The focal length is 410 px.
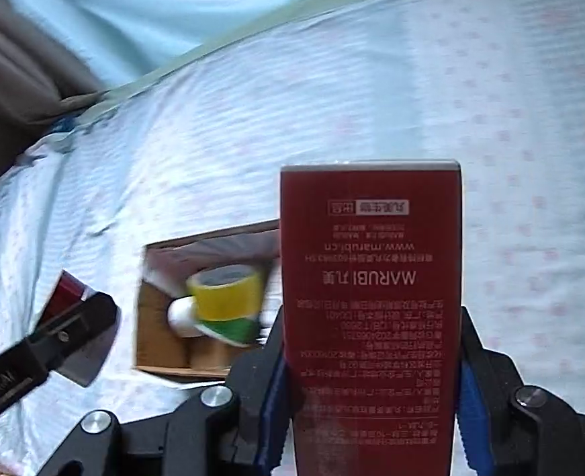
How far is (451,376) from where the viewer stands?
87 mm

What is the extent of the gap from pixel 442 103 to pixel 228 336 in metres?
0.409

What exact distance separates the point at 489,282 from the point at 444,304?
366mm

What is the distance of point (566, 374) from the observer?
327 mm

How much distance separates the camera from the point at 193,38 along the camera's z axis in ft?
3.577

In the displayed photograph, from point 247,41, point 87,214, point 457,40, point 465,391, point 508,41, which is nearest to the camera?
point 465,391

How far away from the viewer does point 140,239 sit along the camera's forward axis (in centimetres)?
73.5

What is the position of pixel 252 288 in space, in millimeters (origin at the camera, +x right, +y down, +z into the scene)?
(-51, 63, 510)

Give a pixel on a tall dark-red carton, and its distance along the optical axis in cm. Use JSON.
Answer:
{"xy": [373, 327], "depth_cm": 8.8}

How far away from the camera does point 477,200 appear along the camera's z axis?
0.437 metres

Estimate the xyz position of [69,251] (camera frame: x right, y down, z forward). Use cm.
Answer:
(-53.4, 3.9, 87.9)

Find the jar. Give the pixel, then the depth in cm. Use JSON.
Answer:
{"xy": [67, 292], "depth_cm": 23.1}

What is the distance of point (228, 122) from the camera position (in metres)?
0.712

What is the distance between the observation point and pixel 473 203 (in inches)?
17.24

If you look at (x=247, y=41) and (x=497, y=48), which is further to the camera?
(x=247, y=41)

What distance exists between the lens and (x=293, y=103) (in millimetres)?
640

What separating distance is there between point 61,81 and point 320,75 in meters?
0.936

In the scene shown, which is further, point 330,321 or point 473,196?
point 473,196

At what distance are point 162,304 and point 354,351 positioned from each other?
510 mm
